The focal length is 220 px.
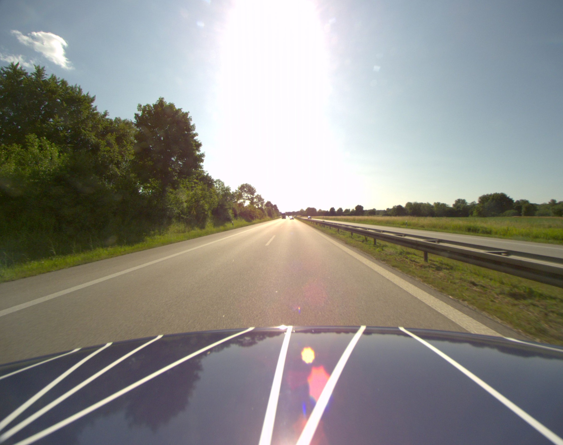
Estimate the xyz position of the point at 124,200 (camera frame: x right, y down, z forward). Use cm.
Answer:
(-1190, -167, 1696)

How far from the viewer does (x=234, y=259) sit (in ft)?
28.5

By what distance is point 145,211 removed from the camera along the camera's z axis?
19.9 meters

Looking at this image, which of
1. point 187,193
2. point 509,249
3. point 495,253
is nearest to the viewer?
point 495,253

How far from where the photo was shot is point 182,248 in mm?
12604

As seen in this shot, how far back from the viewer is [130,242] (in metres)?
15.1

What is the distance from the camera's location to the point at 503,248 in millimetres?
11128

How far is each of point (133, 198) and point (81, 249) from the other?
23.5 feet

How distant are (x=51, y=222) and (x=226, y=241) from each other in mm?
8784

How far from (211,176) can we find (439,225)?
2586 inches

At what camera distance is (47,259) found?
9910mm

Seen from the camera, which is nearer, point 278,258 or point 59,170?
point 278,258

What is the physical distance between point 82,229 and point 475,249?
21.2m

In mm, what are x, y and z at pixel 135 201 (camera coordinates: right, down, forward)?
(-11852, -1708, 18067)

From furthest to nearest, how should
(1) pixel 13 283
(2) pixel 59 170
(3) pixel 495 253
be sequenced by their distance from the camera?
(2) pixel 59 170
(3) pixel 495 253
(1) pixel 13 283

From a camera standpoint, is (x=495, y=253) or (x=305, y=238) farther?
(x=305, y=238)

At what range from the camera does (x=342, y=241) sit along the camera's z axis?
12.9 meters

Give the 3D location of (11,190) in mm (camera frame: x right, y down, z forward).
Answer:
(-11728, -1398, 9890)

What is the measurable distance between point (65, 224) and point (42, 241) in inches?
69.7

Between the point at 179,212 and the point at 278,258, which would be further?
the point at 179,212

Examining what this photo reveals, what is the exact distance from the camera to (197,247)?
12732 millimetres

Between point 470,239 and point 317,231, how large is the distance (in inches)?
482

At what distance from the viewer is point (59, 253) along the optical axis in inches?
420
